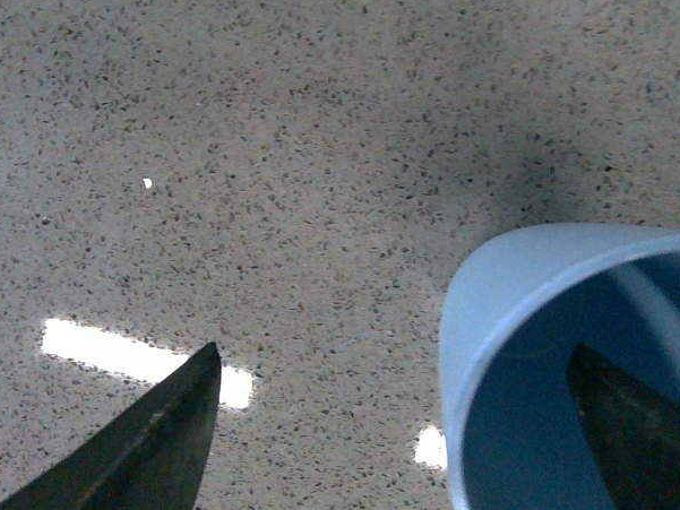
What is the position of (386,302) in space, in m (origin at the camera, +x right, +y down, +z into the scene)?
(0.019, 0.019, 0.183)

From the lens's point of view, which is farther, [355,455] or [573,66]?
[355,455]

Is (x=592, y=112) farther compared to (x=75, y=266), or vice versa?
(x=75, y=266)

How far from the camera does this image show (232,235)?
0.612 feet

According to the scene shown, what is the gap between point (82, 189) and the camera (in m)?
0.19

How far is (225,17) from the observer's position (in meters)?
0.18

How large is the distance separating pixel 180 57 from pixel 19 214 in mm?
98

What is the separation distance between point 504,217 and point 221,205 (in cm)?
11.3

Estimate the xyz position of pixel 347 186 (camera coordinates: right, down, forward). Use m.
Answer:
(0.003, -0.027, 0.180)

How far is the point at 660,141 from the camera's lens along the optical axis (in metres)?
0.17

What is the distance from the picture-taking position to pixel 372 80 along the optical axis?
0.572ft

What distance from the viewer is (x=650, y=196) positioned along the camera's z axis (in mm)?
168

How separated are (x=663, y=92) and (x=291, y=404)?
0.620 ft

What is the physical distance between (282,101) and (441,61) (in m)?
0.06

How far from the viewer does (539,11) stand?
16.6cm

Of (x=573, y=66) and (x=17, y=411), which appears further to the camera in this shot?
(x=17, y=411)

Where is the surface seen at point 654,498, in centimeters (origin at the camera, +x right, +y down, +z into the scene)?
(5.3, 4.1, 7.4)

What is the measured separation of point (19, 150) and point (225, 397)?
0.451 feet

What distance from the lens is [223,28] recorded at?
0.18 meters

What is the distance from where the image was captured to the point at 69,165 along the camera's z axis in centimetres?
19.2

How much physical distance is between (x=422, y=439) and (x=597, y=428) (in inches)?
4.37
